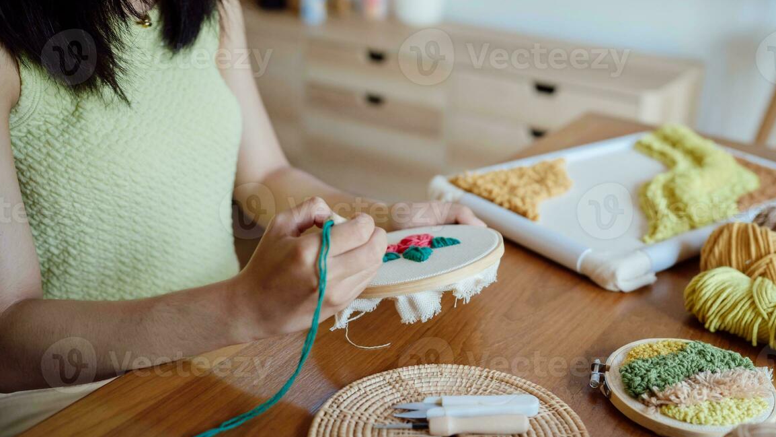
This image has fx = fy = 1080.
Longest side of the small embroidery hoop at <651, 415> — how long?
19.1 cm
What's your best estimate of how long the wooden handled tool at <467, 424> is?
14.8 cm
what depth is the small embroidery hoop at <651, 415> at
107.5 cm
Length of the straight line joining the wooden handled tool at <467, 424> and the small embroidery hoop at <651, 415>?
18.6 cm
